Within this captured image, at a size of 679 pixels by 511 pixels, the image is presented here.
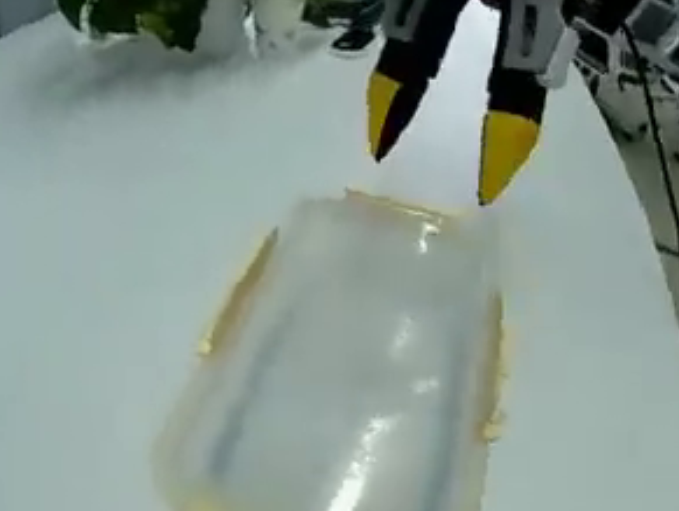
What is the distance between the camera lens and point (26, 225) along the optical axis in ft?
1.11

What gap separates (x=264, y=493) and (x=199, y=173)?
0.904 ft

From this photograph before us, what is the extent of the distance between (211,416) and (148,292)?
3.95 inches

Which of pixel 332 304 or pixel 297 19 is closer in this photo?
pixel 332 304

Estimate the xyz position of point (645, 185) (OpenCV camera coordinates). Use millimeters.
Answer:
(1570, -422, 2201)

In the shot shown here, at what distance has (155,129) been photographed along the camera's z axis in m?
0.46

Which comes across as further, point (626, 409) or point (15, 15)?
point (15, 15)

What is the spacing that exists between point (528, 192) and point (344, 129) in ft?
0.61

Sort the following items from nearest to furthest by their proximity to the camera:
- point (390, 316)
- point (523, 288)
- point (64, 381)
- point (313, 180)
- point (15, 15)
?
point (64, 381) → point (390, 316) → point (523, 288) → point (313, 180) → point (15, 15)

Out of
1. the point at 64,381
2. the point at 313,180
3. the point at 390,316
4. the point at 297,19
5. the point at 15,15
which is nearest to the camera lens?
the point at 64,381

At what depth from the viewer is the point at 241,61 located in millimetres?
618

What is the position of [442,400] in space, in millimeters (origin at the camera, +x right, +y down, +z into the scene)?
(55, 76, 252)

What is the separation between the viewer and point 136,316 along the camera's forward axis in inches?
10.89

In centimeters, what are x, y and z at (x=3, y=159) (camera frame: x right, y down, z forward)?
(-33.9, -11.2, 41.6)

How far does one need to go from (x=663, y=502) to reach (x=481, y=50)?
0.77m

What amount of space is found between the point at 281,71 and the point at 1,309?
443mm

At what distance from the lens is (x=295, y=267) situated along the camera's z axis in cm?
32.0

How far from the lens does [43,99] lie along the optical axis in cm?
53.2

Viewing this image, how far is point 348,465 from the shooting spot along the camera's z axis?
0.22m

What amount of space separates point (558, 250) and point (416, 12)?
0.22 metres

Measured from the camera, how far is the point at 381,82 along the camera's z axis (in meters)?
0.27

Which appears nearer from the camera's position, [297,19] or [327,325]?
[327,325]

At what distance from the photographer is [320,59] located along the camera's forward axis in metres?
0.64
